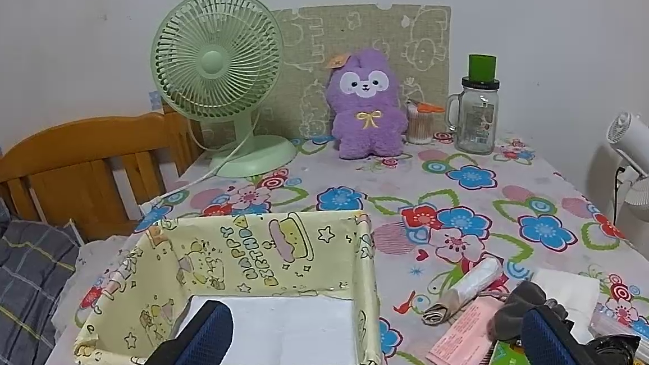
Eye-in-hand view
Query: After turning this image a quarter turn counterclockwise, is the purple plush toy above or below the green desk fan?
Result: above
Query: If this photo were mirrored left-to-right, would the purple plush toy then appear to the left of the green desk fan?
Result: yes
